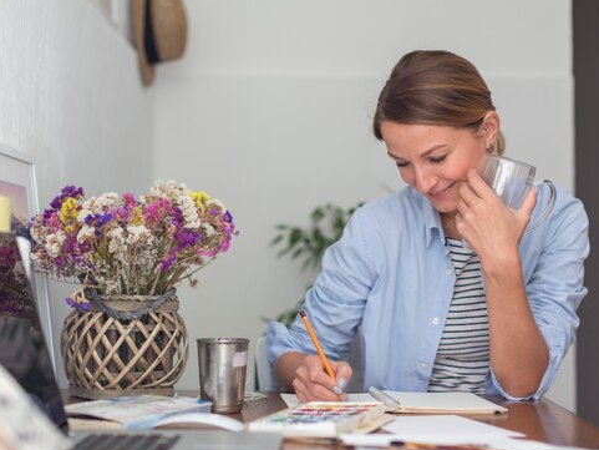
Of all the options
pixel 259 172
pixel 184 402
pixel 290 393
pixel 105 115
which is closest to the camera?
pixel 184 402

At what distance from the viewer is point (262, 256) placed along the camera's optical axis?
3397 mm

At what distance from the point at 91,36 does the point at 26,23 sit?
653 millimetres

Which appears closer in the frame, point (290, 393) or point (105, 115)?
point (290, 393)

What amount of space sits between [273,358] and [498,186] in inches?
22.6

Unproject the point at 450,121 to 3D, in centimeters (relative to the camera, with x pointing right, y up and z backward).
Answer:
(29, 20, -182)

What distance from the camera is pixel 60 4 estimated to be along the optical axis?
208 cm

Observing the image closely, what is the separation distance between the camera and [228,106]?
342 cm

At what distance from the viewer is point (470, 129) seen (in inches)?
73.4

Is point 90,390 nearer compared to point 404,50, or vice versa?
point 90,390

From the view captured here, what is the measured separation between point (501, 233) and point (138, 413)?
0.77 metres

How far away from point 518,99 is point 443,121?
5.66ft

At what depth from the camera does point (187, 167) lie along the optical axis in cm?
342

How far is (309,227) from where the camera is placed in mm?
3393

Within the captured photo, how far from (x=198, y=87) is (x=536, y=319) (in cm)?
193

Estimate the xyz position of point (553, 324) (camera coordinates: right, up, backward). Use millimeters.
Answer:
(482, -189, -1781)

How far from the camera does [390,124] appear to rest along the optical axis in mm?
1865

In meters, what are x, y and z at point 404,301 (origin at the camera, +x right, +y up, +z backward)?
(0.22, -0.16, -1.96)

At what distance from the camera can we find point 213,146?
3.42 m

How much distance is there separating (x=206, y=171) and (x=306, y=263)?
499 mm

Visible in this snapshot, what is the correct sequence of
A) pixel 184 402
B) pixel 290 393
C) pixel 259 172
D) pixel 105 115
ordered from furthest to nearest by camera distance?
1. pixel 259 172
2. pixel 105 115
3. pixel 290 393
4. pixel 184 402

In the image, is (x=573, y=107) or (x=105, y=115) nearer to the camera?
(x=105, y=115)

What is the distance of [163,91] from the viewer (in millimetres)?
3409
